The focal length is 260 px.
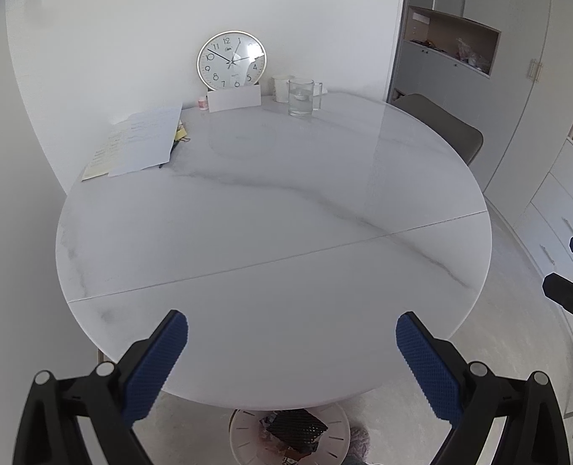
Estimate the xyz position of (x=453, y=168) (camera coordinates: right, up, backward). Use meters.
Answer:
(0.501, 0.199, -0.649)

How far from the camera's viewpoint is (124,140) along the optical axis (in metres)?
0.670

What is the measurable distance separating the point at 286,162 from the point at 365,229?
0.873 ft

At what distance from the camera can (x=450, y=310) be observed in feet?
1.196

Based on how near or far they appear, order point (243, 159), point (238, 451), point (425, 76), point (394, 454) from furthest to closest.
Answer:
point (425, 76) > point (394, 454) > point (243, 159) > point (238, 451)

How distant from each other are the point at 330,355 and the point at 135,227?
0.449m

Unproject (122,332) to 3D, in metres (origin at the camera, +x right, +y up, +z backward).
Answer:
(-0.266, -0.157, -0.335)

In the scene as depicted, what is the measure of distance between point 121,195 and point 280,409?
1.922ft

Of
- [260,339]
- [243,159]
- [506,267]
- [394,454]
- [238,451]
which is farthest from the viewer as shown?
[506,267]

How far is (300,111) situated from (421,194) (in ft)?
1.576

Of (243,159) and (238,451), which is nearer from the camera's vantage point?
(238,451)

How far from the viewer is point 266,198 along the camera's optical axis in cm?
53.3

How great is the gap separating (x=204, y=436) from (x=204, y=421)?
68mm

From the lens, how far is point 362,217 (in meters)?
0.501

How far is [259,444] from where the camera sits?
0.522 metres

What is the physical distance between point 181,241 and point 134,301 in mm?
142

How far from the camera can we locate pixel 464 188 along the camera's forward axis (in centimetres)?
58.6

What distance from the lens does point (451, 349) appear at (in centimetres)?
7.4

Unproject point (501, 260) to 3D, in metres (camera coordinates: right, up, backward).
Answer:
(1.479, -0.167, -1.329)

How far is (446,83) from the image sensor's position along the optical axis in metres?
1.766

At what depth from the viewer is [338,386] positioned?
298mm

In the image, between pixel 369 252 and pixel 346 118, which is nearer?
pixel 369 252

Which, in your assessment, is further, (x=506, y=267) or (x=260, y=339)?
(x=506, y=267)
